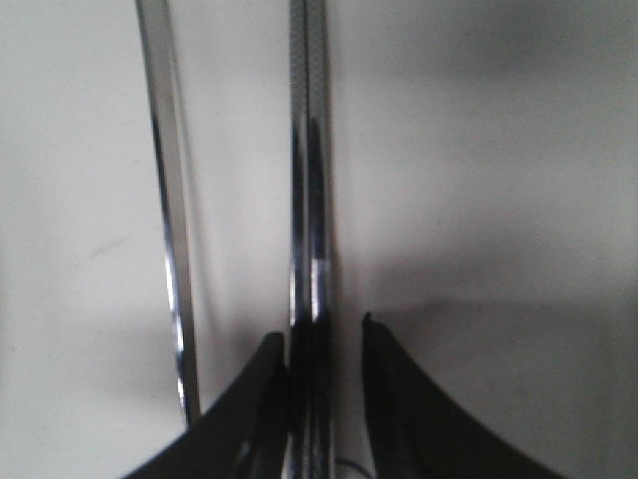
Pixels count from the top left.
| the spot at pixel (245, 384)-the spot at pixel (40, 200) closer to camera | The spot at pixel (245, 384). |
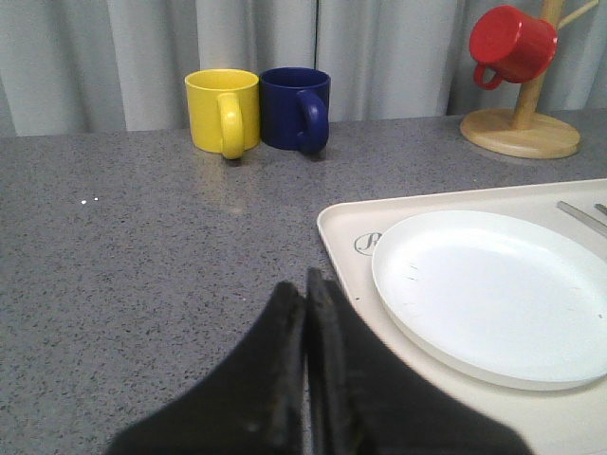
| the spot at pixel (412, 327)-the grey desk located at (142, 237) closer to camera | The spot at pixel (412, 327). |
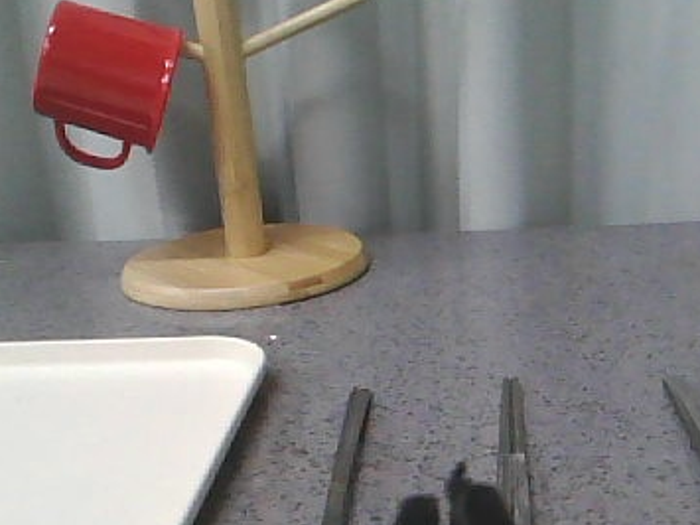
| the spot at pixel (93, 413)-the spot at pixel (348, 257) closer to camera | The spot at pixel (93, 413). |
